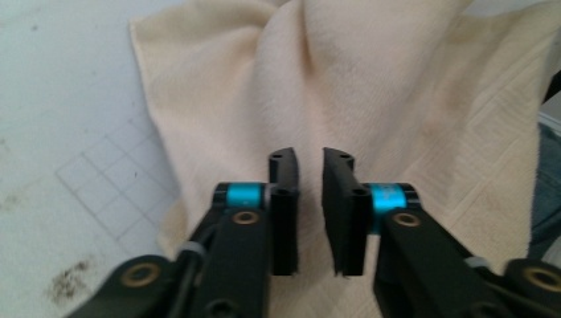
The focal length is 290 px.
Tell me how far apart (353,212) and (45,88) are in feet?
0.898

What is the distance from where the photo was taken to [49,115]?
21.7 centimetres

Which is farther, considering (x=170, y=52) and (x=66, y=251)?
(x=170, y=52)

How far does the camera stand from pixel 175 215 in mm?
175

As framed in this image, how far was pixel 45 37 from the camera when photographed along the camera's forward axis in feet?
0.883

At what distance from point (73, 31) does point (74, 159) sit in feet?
0.523

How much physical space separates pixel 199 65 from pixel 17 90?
0.149 metres

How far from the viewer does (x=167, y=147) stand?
188 mm

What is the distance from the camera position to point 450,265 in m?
0.053

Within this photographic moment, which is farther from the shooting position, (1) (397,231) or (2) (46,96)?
(2) (46,96)

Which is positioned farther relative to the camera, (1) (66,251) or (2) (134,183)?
(2) (134,183)

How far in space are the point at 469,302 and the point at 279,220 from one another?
4.5cm

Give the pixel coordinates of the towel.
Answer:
(369,80)

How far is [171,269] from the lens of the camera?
0.055 meters

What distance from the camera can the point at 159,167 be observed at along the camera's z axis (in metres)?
0.195

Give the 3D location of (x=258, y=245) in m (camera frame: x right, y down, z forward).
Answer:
(-0.005, 0.018, 0.059)

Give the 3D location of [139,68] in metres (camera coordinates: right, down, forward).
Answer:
(-0.123, -0.079, 0.249)

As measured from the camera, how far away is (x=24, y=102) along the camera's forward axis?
0.224 m
